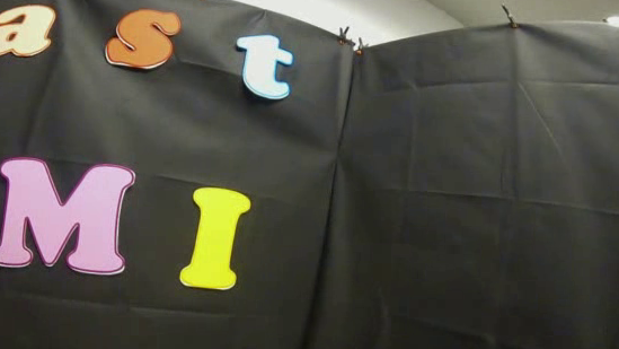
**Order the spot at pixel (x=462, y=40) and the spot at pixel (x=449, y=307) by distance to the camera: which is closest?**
the spot at pixel (x=449, y=307)

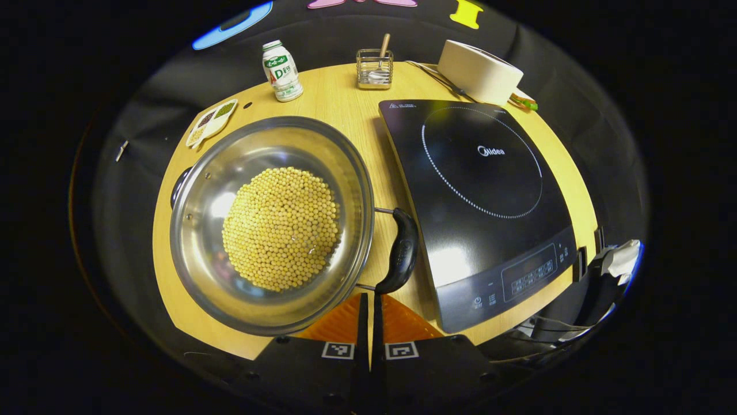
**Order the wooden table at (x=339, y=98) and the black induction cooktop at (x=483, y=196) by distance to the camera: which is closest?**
the black induction cooktop

